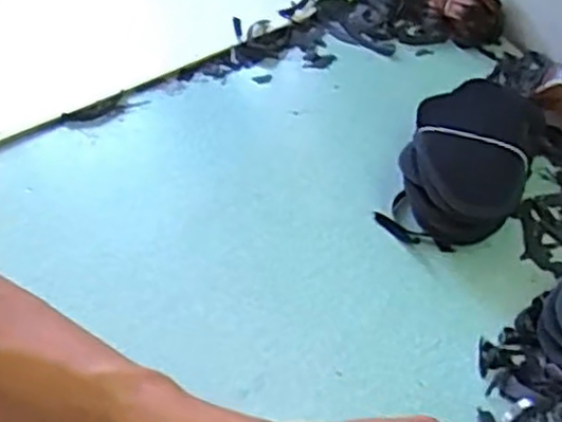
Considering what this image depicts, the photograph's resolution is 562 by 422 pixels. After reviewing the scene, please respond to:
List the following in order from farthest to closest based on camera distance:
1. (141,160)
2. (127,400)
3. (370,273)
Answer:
(141,160), (370,273), (127,400)

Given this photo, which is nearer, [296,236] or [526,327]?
[526,327]

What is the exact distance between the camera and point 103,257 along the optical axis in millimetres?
652

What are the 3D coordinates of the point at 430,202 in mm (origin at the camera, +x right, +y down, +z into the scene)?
(113, -7, 577)

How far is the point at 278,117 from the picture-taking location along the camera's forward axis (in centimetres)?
71.9

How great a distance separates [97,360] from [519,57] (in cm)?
55.1

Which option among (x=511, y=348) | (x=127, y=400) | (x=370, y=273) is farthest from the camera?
(x=370, y=273)

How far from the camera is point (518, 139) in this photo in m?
0.590

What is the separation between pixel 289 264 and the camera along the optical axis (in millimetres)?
608

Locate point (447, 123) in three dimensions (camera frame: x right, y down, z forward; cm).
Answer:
(13.3, -7.1, 61.2)

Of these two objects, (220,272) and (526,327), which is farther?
(220,272)

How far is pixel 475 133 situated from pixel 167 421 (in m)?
0.397

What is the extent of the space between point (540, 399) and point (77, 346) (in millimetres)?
322

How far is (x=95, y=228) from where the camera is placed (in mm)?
669

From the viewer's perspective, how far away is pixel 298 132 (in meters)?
0.707

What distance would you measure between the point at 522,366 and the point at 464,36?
35.1 centimetres

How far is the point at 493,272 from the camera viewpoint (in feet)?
1.904

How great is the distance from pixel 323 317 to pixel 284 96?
0.245 m

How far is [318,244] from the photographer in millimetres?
616

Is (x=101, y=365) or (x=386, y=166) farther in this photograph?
(x=386, y=166)

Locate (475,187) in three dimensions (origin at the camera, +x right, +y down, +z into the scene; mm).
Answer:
(149, -18, 578)

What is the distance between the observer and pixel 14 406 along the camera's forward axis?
0.999 ft

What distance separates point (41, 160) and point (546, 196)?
1.422 ft
